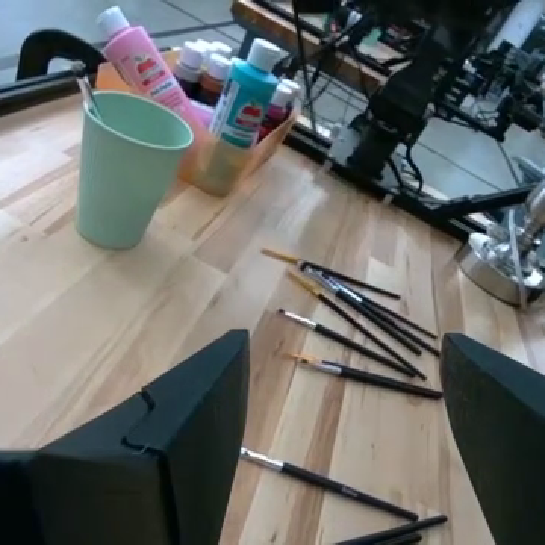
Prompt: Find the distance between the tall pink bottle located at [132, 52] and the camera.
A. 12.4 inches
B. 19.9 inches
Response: B.

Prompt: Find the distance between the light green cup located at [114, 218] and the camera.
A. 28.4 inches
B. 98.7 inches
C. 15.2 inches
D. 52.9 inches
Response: C.

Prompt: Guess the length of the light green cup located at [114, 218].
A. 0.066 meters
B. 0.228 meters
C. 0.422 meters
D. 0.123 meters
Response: D.

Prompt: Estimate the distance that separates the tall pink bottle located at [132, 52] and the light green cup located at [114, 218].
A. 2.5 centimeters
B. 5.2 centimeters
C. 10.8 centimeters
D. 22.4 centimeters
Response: D.

